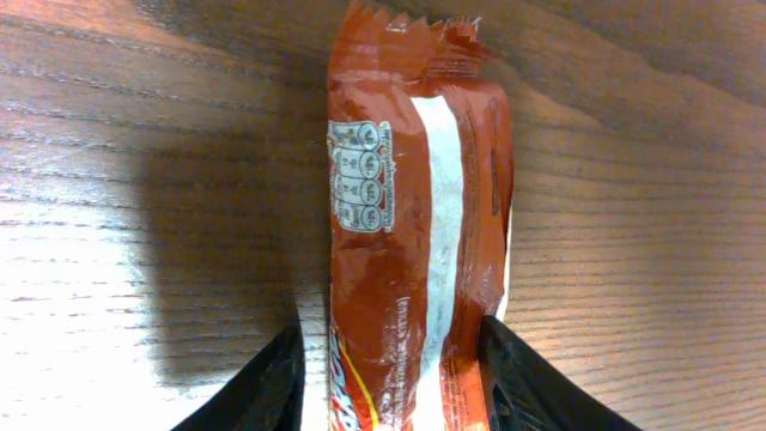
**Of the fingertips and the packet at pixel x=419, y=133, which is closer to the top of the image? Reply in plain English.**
The packet at pixel x=419, y=133 is closer to the top edge than the fingertips.

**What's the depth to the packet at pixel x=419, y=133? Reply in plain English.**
Estimated at 3.0 in.

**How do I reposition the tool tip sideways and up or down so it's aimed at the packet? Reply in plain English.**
I'd say 0.3 in to the right and 2.1 in up.

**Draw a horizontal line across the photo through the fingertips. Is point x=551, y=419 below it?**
Yes.

